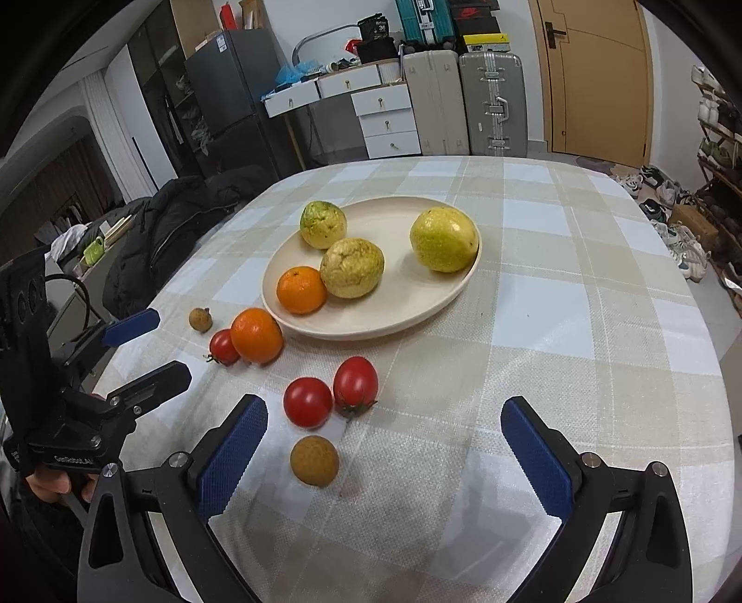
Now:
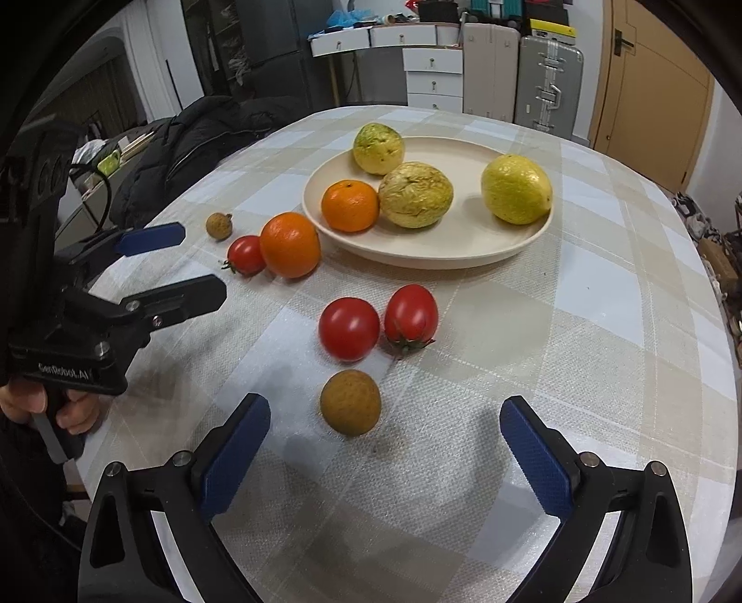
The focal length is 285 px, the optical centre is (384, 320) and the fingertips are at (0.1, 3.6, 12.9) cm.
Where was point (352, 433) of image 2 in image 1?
[318, 484]
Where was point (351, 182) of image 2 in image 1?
[297, 270]
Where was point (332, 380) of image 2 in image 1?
[296, 445]
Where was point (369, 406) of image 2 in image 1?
[324, 462]
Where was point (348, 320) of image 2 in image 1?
[304, 396]
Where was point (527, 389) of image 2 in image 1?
[467, 428]
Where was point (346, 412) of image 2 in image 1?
[307, 469]
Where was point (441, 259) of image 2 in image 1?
[376, 330]
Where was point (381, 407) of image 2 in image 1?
[340, 461]
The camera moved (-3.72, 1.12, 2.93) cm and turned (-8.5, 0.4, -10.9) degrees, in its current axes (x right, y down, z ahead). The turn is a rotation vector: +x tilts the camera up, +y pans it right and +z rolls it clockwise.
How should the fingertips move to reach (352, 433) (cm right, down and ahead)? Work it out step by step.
Match in image 1: (318, 484)
Lens distortion: too large to triangulate
Estimated depth: about 11.3 cm
Right of the camera: about -1.3 cm
Down from the camera: about 4.8 cm
From the fingertips = (right, down, depth) - fingertips = (-1.3, 4.8, 11.3) - (0.1, 3.6, 12.9) = (-1.4, 1.2, -1.6) cm
Between the fingers? yes
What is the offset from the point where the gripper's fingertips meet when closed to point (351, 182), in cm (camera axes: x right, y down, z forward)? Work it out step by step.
Match in image 1: (297, 270)
Lens distortion: small
Without the rotation = (297, 270) rotated by (8.5, -0.4, 10.9) degrees = (307, 208)
Shift in x = 307 - 351 = -44 px
Pixels from centre = 307 - 384 = -77 px
Depth = (focal length * move right - pixels from centre * move ahead) / shift = (285 * (-3.72) - (-77) * 2.93) / (-44) = (-1060.2 - (-225.61)) / (-44) = -834.59 / (-44) = 19.0 cm
Right of the camera: about -2.4 cm
Down from the camera: about -10.1 cm
From the fingertips = (right, down, depth) - fingertips = (-2.4, -10.1, 19.0) - (0.1, 3.6, 12.9) = (-2.5, -13.7, 6.1) cm
Between the fingers? no
